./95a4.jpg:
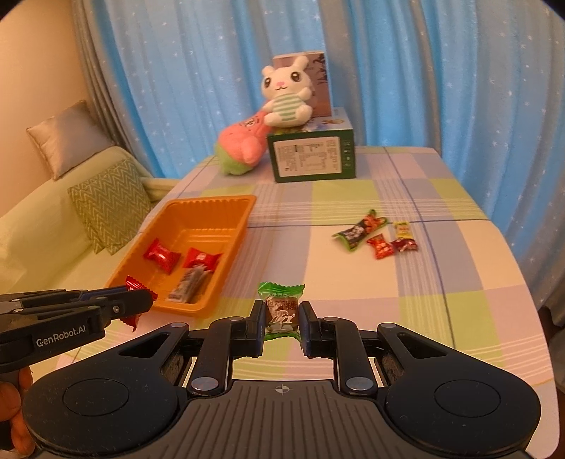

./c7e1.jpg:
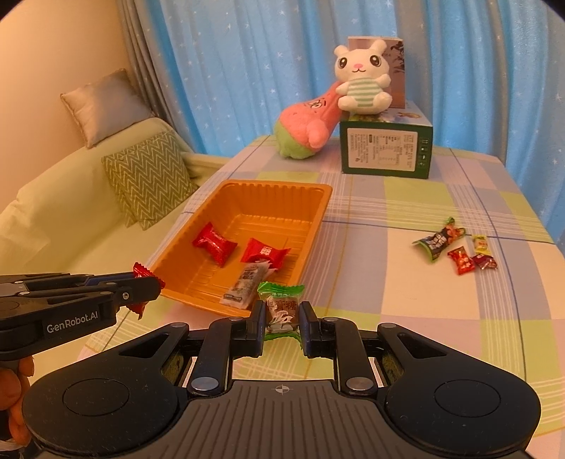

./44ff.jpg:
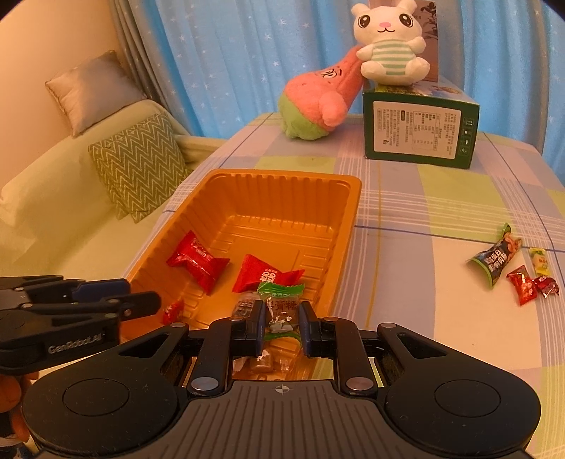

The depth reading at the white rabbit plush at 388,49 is 317 millimetres.
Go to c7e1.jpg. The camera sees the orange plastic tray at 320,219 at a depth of 374 millimetres.
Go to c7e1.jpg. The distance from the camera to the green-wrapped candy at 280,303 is 141 millimetres.
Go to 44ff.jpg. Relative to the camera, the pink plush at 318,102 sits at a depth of 446 millimetres.
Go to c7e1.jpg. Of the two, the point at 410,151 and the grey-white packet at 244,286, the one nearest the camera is the grey-white packet at 244,286.
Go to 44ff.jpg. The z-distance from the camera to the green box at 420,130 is 368 millimetres.
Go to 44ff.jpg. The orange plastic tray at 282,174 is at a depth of 330 millimetres.
